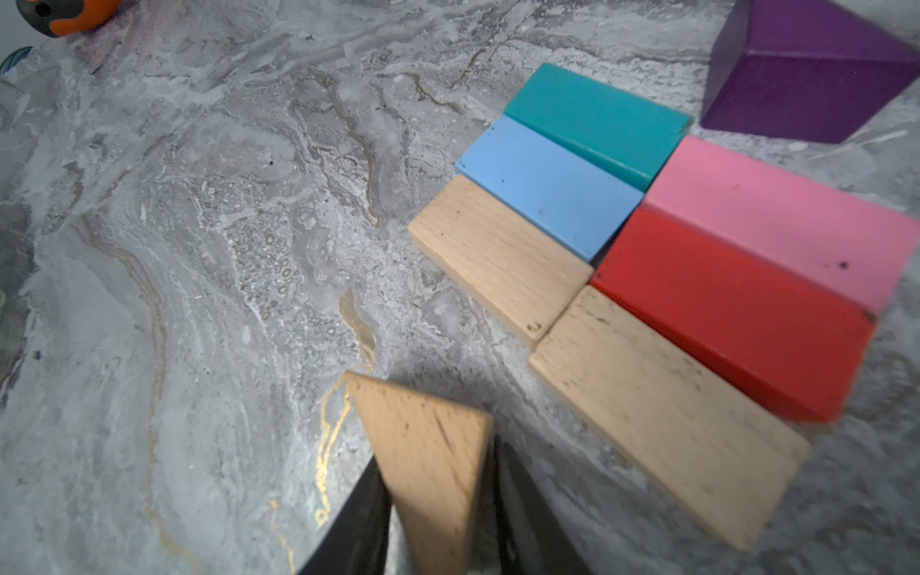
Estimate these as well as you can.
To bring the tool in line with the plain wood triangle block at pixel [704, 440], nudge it right.
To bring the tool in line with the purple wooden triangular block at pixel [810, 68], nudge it right.
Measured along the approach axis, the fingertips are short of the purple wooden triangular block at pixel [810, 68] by 5.2 centimetres.
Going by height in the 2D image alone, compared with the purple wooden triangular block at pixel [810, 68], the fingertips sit lower.
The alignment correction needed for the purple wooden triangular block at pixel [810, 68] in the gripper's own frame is 10.9 centimetres right and 9.8 centimetres up.
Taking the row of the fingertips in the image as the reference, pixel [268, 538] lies below it.
